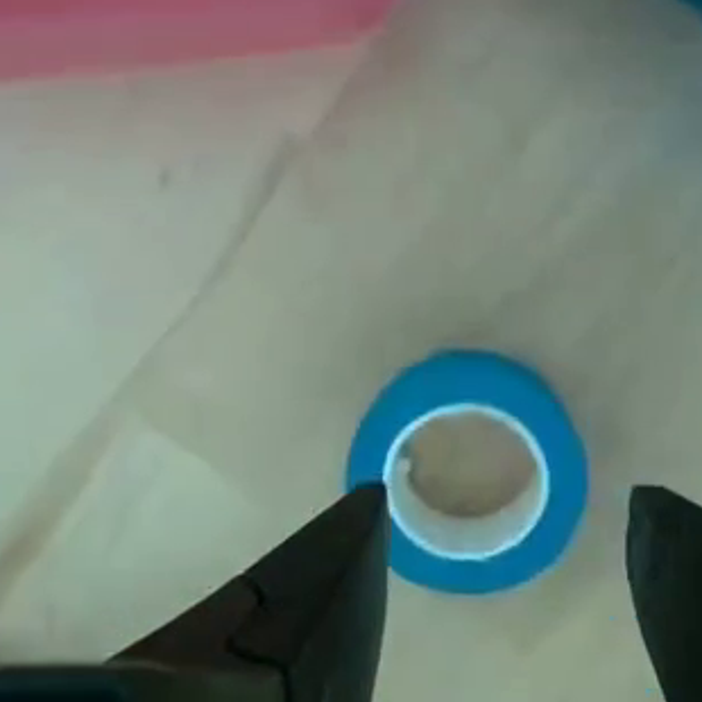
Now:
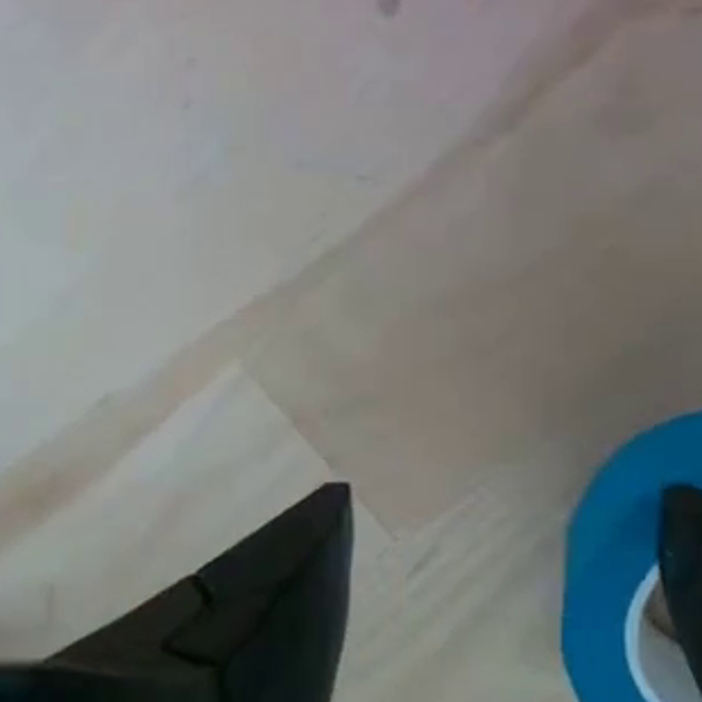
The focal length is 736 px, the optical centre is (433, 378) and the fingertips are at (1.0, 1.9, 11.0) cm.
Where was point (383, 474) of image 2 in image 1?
[243, 457]
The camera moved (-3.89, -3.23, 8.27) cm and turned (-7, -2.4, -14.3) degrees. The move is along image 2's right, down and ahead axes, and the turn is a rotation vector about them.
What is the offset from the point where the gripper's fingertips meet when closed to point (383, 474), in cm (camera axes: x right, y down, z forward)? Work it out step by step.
Same point in image 1: (243, 457)
Lens distortion: small
Corrected for the turn = (243, 457) rotated by (7, 2.4, 14.3) degrees = (273, 322)
Parallax in y = 322 - 474 = -152 px
Pixels from centre = 322 - 378 = -56 px
Depth = (focal length * move down - pixels from centre * move ahead) / parallax = (736 * (-3.23) - (-56) * 8.27) / (-152) = (-2377.28 - (-463.12)) / (-152) = -1914.16 / (-152) = 12.6 cm
Right of the camera = (x - centre x) * depth / focal length = (383 - 433) * 12.6 / 736 = -0.9 cm
Down from the camera = (y - centre y) * depth / focal length = (474 - 378) * 12.6 / 736 = 1.6 cm
From the fingertips = (right, down, depth) - fingertips = (-0.9, 1.6, 12.6) - (1.0, 1.9, 11.0) = (-1.9, -0.3, 1.6) cm
Between the fingers? no
